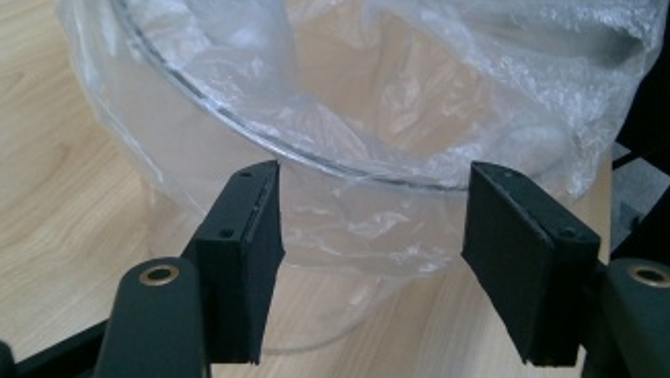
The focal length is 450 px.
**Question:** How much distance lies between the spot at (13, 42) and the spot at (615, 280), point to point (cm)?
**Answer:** 36.0 cm

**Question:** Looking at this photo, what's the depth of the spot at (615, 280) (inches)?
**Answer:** 2.6 in, roughly.

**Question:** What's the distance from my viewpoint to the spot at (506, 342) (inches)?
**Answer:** About 10.8 in.

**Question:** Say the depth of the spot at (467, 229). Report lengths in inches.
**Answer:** Somewhere near 4.5 in.

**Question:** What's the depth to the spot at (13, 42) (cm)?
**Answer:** 29.2 cm, roughly.

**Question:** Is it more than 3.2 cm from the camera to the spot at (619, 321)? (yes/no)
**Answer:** Yes.

